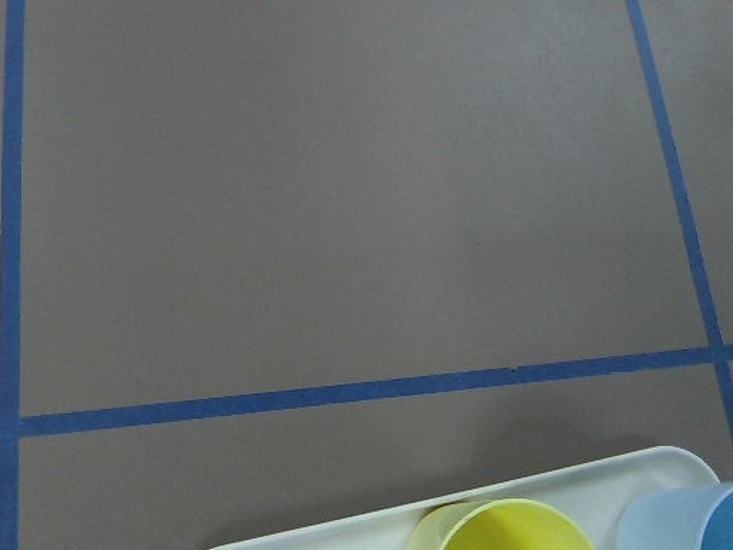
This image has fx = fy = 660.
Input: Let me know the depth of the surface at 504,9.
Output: ~440 millimeters
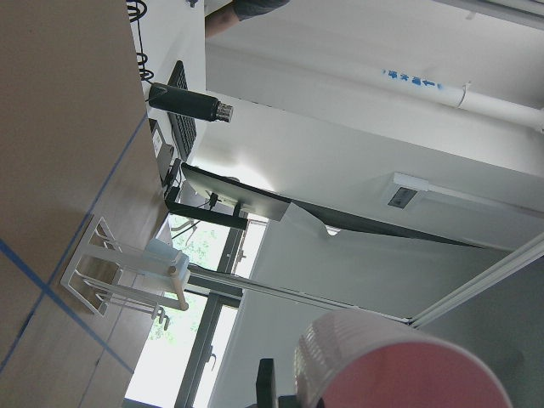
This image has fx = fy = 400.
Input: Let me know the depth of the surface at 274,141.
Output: ~2677 millimeters
